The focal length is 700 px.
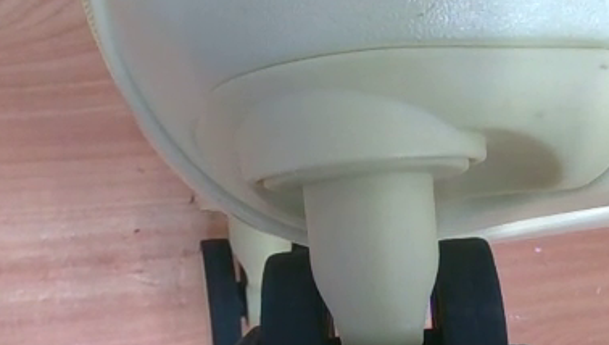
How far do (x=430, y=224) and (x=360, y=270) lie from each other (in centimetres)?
1.5

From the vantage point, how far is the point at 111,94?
350 mm

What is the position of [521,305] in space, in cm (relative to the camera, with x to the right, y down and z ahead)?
(12.3, 7.5, 37.8)

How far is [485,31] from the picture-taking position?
0.352 ft

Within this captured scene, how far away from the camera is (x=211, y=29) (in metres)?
0.11

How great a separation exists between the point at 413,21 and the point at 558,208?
0.213ft

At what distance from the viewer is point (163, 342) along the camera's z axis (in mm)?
350

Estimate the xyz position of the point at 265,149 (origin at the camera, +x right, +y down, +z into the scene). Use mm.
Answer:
(-6, -3, 114)

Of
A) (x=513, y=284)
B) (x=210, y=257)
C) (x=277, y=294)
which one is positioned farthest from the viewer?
(x=513, y=284)

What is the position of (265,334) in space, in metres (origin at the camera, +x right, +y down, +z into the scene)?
(-0.007, 0.030, 0.127)

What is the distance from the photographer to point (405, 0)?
0.10 m

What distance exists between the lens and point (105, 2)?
4.65 inches

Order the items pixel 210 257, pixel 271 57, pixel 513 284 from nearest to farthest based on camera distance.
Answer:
pixel 271 57, pixel 210 257, pixel 513 284

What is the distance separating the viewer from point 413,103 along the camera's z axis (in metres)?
0.11

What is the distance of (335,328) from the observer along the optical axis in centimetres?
12.6

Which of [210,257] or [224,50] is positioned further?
[210,257]

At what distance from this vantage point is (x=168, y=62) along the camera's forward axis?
0.12 meters

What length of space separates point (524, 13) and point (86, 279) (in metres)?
0.28

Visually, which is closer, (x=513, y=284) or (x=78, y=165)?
(x=78, y=165)

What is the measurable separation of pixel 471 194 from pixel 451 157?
2.3cm

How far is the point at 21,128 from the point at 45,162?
0.02 metres

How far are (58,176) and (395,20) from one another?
272 millimetres

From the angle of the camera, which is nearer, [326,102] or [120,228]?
[326,102]
